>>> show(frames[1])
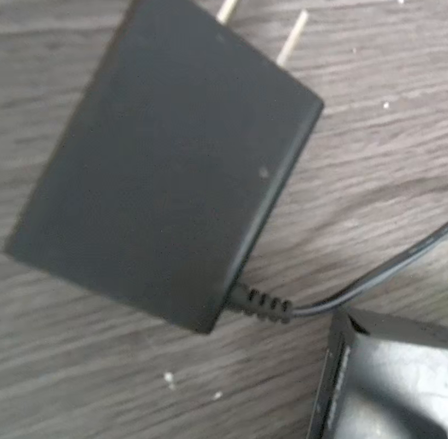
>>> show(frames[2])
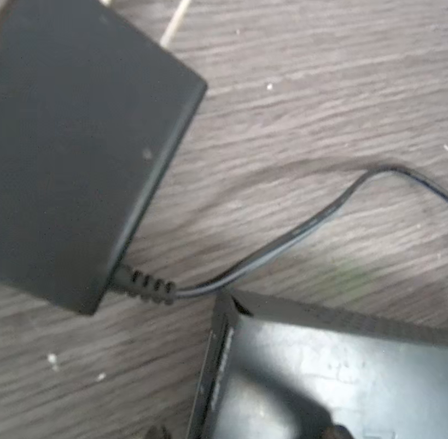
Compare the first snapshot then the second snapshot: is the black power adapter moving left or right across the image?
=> left
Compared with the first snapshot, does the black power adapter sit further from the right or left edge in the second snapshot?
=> right
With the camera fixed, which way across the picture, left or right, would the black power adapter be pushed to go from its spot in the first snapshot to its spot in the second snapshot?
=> left
